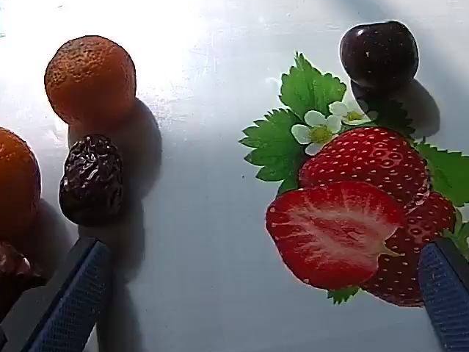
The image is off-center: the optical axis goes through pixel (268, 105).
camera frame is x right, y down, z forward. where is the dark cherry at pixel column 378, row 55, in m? (0.038, -0.021, 0.144)
